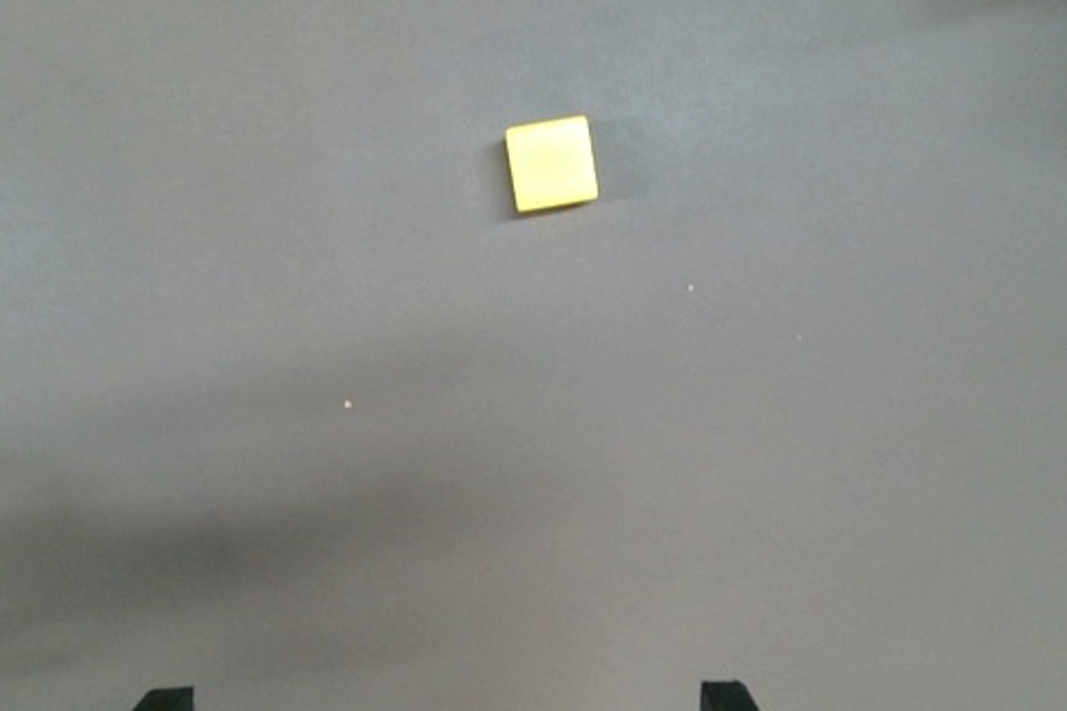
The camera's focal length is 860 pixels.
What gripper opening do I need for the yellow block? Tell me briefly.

About 4.8 cm across.

